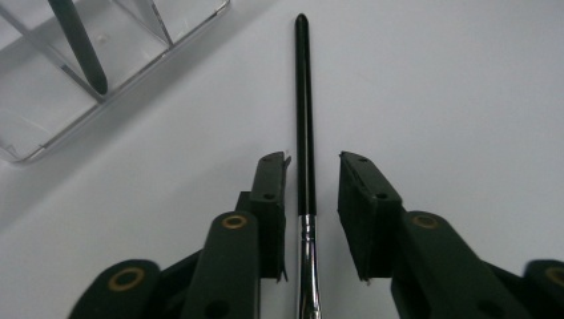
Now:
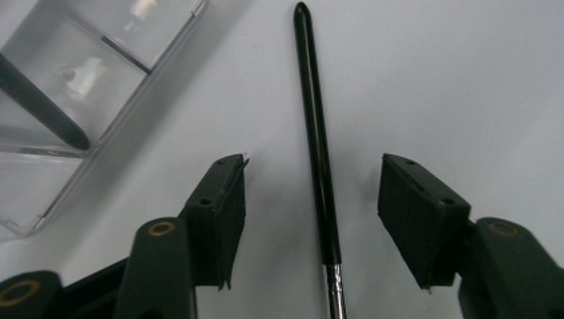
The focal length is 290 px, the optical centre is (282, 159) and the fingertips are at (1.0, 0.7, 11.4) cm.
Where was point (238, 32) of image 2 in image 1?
[250, 30]
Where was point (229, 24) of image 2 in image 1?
[243, 24]
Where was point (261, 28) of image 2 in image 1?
[268, 29]
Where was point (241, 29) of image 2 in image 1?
[252, 28]
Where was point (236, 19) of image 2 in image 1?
[249, 21]
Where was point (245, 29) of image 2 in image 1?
[255, 29]
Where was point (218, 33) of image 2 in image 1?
[234, 29]
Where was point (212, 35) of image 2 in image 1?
[228, 29]
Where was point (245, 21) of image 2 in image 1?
[256, 23]
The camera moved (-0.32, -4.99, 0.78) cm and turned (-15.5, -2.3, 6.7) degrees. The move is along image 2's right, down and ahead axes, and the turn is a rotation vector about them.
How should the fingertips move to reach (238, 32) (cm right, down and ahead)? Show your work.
Match in image 1: (250, 30)
Lens distortion: small
Without the rotation = (250, 30) rotated by (15.5, 2.3, -6.7) degrees = (235, -73)
Shift in y = -73 - 32 = -105 px
Pixels from centre = -73 - 159 = -232 px
Depth = (focal length * move down - pixels from centre * move ahead) / shift = (290 * (-4.99) - (-232) * 0.78) / (-105) = (-1447.1 - (-180.96)) / (-105) = -1266.14 / (-105) = 12.1 cm
Right of the camera = (x - centre x) * depth / focal length = (238 - 282) * 12.1 / 290 = -1.8 cm
Down from the camera = (y - centre y) * depth / focal length = (32 - 159) * 12.1 / 290 = -5.3 cm
From the fingertips = (right, down, depth) - fingertips = (-1.8, -5.3, 12.1) - (1.0, 0.7, 11.4) = (-2.8, -6.0, 0.7) cm
Between the fingers? no
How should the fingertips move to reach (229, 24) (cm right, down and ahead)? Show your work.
Match in image 1: (243, 24)
Lens distortion: small
Without the rotation = (243, 24) rotated by (15.5, 2.3, -6.7) degrees = (225, -80)
Shift in y = -80 - 24 = -104 px
Pixels from centre = -80 - 159 = -239 px
Depth = (focal length * move down - pixels from centre * move ahead) / shift = (290 * (-4.99) - (-239) * 0.78) / (-104) = (-1447.1 - (-186.42)) / (-104) = -1260.68 / (-104) = 12.1 cm
Right of the camera = (x - centre x) * depth / focal length = (229 - 282) * 12.1 / 290 = -2.2 cm
Down from the camera = (y - centre y) * depth / focal length = (24 - 159) * 12.1 / 290 = -5.6 cm
From the fingertips = (right, down, depth) - fingertips = (-2.2, -5.6, 12.1) - (1.0, 0.7, 11.4) = (-3.2, -6.3, 0.7) cm
Between the fingers? no
